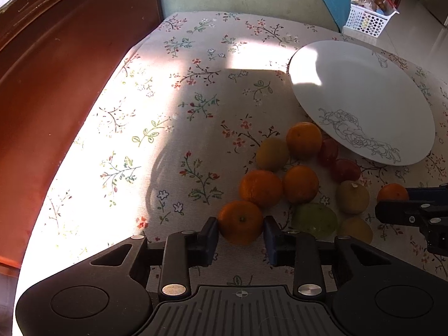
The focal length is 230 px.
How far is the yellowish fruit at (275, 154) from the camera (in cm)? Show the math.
Actual size: about 2.7 cm
Endpoints: (257, 150), (288, 158)
Size in the image = sqrt((288 - 257)^2 + (158 - 150)^2) = 32 px
Depth = focal length * actual size / size in the image = 230 * 2.7 / 32 = 19.4 cm
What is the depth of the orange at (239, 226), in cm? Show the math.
Actual size: about 2.8 cm
Endpoints: (239, 244), (241, 201)
Size in the image = sqrt((241 - 239)^2 + (244 - 201)^2) = 43 px
Depth = focal length * actual size / size in the image = 230 * 2.8 / 43 = 15.0 cm
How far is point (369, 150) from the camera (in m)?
0.20
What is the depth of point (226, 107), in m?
0.24
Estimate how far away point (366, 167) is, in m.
0.21
